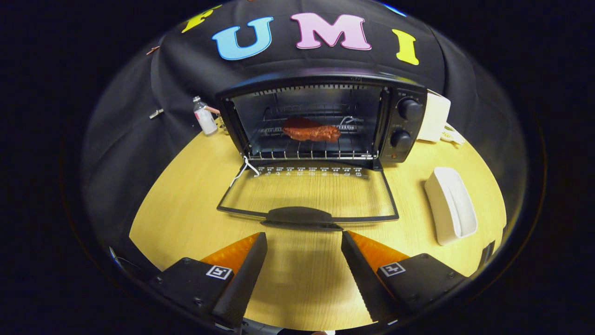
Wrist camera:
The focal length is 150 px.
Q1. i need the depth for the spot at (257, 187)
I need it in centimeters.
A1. 27.8

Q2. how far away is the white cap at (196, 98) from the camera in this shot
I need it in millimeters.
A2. 394

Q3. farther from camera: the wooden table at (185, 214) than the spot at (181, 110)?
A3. No.

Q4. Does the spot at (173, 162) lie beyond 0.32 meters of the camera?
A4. Yes.

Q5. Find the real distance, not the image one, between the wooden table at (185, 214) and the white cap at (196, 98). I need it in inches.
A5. 18.2

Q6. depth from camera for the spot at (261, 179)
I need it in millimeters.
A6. 290

